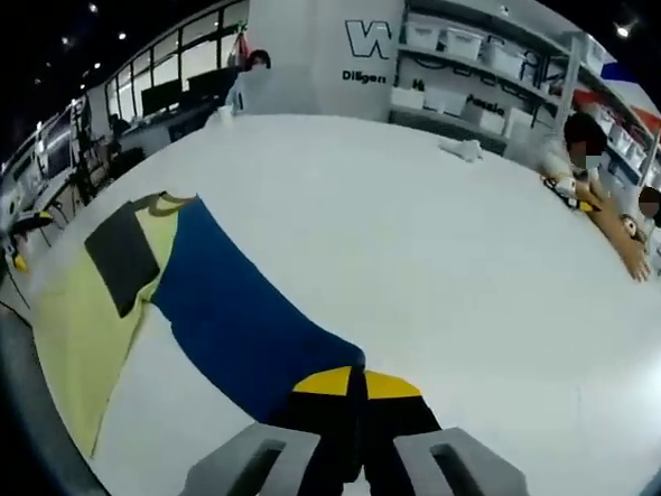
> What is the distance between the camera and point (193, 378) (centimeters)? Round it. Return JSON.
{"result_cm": 17}
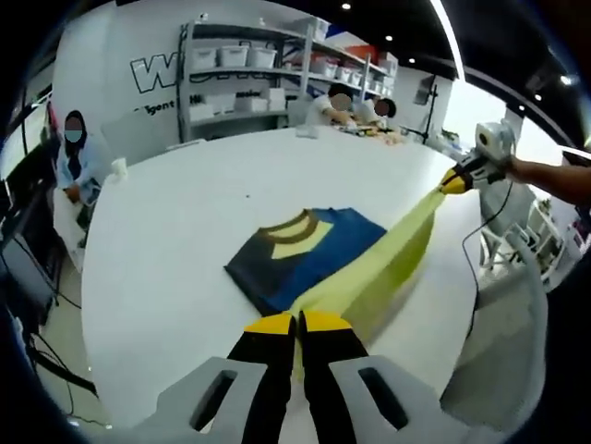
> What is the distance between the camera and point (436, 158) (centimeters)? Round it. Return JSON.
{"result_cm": 122}
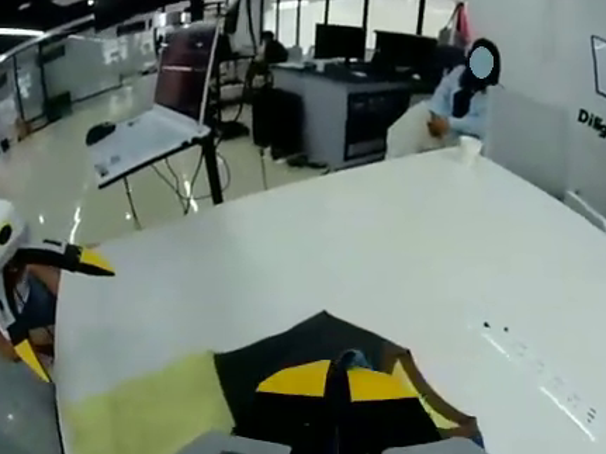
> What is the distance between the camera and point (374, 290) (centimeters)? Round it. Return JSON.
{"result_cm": 41}
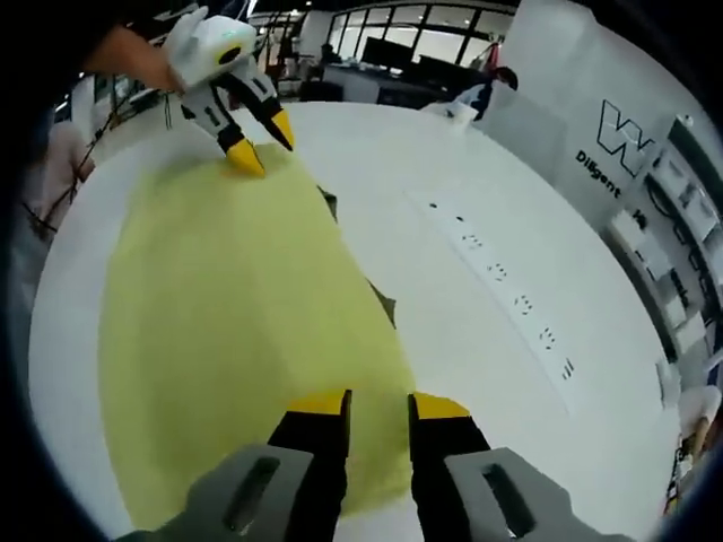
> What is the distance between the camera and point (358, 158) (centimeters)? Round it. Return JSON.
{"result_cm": 29}
